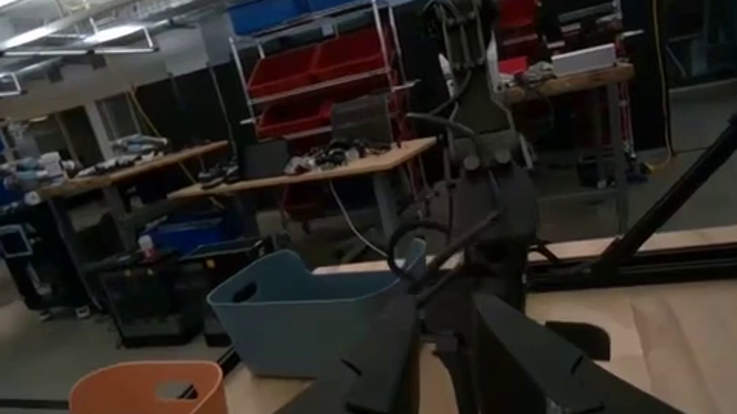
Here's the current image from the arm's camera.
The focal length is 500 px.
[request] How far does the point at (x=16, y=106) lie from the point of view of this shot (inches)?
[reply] 213 in, roughly.
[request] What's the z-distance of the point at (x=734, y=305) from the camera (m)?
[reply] Estimated at 0.55 m.
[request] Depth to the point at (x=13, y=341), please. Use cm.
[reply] 355 cm, roughly.
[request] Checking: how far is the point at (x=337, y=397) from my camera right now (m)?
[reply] The point at (x=337, y=397) sits about 0.06 m away.
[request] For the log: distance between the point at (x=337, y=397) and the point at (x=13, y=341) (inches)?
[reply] approx 173 in
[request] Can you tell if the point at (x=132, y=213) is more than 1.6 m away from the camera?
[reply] Yes
